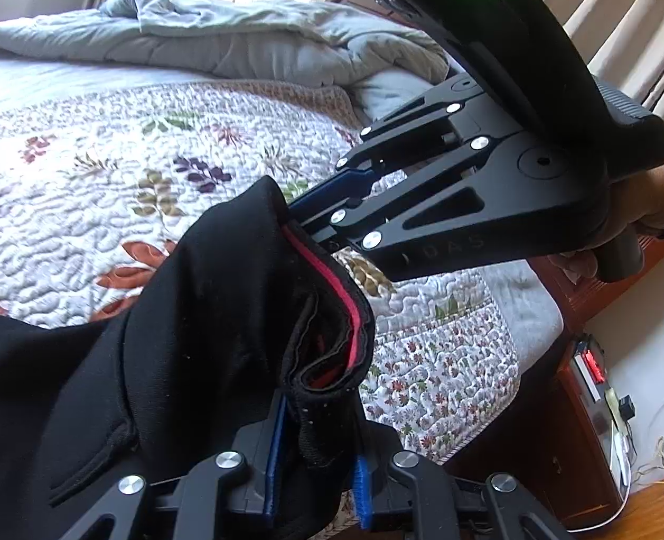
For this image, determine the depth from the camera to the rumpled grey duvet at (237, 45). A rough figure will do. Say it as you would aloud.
Twenty-five inches.

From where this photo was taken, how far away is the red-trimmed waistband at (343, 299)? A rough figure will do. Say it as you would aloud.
Five inches.

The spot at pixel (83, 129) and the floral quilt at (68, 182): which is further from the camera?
The spot at pixel (83, 129).

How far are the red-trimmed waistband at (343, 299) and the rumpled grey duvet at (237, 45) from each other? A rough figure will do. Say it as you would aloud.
Thirty-two inches.

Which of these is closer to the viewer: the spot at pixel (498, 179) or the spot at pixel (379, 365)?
The spot at pixel (498, 179).

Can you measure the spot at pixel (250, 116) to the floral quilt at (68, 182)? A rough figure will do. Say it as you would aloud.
Fifteen inches.

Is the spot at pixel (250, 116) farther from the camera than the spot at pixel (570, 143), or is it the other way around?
The spot at pixel (250, 116).

